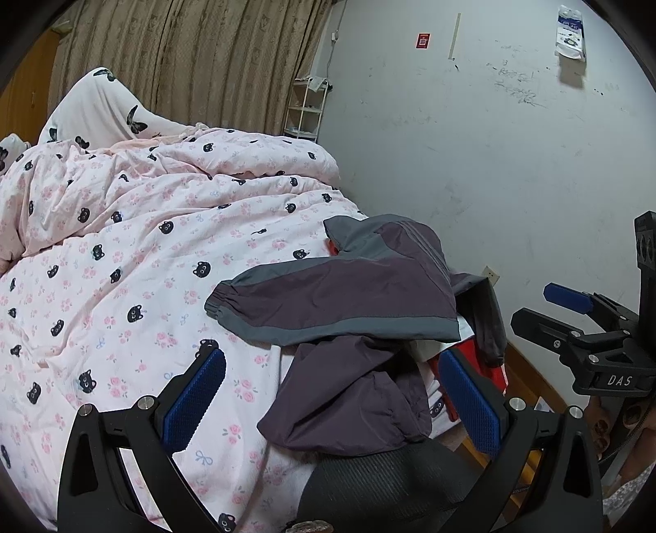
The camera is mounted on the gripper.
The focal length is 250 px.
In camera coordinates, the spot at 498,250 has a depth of 38.5 inches.
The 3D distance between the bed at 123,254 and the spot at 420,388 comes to 20.2 inches.
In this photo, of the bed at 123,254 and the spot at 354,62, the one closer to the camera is the bed at 123,254.
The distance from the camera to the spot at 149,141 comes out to 21.8 inches.
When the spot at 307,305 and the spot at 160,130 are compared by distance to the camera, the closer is the spot at 307,305.
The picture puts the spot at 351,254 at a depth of 14.4 inches.
